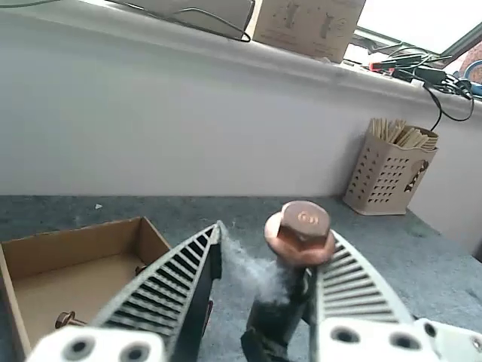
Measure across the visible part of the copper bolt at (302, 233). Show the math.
True size ~ 2.1 cm
Edge pixels: (272, 249), (329, 221)
Apparent size = sqrt((329 - 272)**2 + (249 - 221)**2) = 64 px
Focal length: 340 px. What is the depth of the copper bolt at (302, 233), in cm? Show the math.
Depth = focal length * true size / apparent size = 340 * 2.1 / 64 = 11.2 cm
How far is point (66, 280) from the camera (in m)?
0.363
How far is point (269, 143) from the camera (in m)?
0.607
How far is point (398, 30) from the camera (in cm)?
109.8
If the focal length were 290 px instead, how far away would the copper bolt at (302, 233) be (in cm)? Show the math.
Depth = focal length * true size / apparent size = 290 * 2.1 / 64 = 9.5 cm
